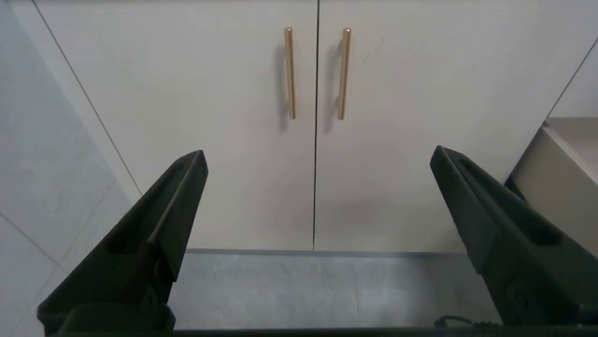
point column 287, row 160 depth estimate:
0.580 meters
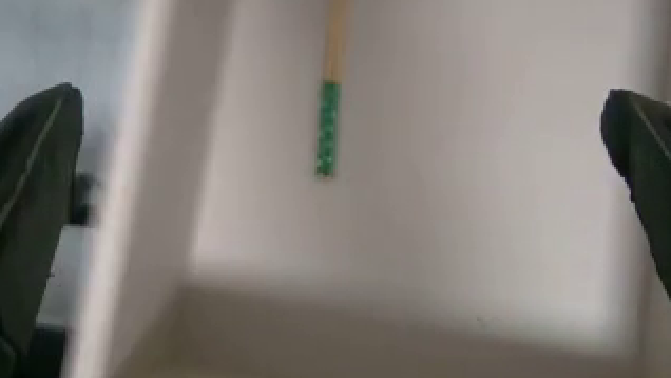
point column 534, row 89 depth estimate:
0.532 meters
